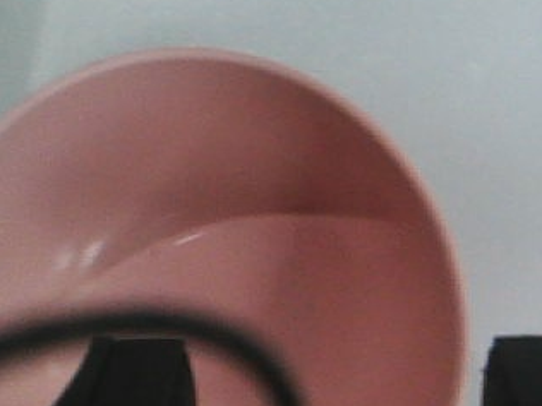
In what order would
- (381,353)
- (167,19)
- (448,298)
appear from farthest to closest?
1. (167,19)
2. (381,353)
3. (448,298)

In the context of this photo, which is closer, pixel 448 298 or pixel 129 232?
pixel 448 298

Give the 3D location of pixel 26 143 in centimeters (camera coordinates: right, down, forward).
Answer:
(-6.3, -1.6, 22.1)

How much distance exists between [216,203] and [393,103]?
0.063 metres

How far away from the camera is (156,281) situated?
247mm

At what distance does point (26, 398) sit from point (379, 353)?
0.316 ft

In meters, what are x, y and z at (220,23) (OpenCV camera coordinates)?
(-0.016, -0.057, 0.268)

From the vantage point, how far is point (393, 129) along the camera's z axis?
258mm

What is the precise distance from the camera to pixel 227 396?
25.0 cm

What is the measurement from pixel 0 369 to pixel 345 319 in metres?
0.093

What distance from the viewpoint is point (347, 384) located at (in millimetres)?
230

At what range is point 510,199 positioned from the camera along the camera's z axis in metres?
0.252

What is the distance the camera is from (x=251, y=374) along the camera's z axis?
0.246 meters

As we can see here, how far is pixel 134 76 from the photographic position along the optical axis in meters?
0.217

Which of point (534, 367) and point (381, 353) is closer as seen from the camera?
point (534, 367)

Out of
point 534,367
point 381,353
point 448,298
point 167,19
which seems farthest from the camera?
point 167,19

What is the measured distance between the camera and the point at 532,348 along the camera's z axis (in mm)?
104

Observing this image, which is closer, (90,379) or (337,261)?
(90,379)

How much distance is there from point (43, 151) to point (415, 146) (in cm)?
10.9

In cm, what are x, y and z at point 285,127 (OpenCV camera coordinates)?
(0.4, -2.1, 22.9)

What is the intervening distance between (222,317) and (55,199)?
0.058 meters

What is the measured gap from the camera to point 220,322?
0.245 m

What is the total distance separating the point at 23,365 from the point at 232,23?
11.9 centimetres
